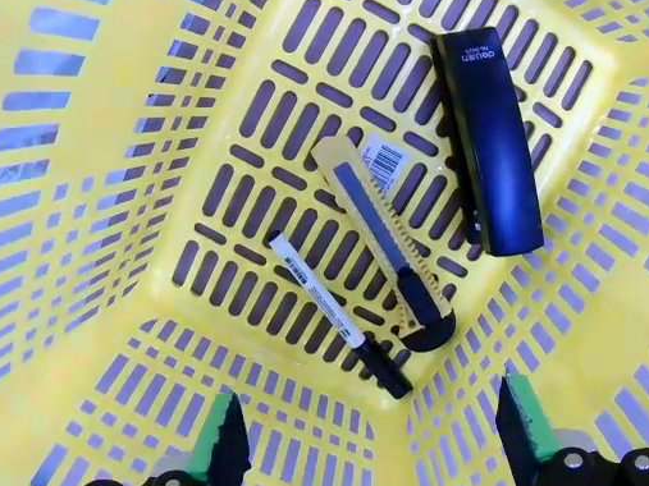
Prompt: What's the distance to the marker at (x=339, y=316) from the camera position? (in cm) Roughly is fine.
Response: 27 cm

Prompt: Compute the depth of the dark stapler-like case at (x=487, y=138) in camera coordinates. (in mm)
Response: 200 mm

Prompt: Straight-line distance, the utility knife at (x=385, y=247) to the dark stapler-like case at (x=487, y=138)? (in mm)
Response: 84 mm

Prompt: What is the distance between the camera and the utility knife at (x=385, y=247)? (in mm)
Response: 253 mm

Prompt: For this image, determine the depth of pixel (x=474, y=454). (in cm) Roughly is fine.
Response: 21 cm

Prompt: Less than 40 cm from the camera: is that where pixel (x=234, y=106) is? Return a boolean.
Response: true

